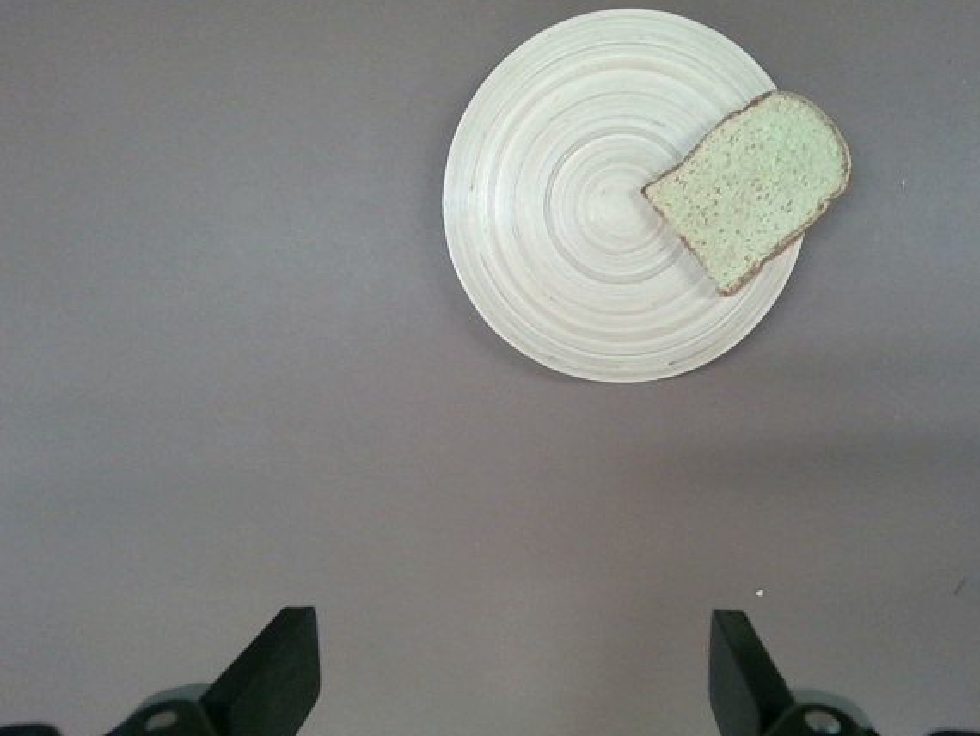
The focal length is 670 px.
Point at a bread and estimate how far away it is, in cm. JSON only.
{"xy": [762, 176], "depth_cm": 53.0}
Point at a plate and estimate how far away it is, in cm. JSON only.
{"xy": [571, 265], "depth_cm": 59.4}
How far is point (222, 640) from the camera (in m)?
0.680
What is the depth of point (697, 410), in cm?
61.9
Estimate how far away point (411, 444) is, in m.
0.637
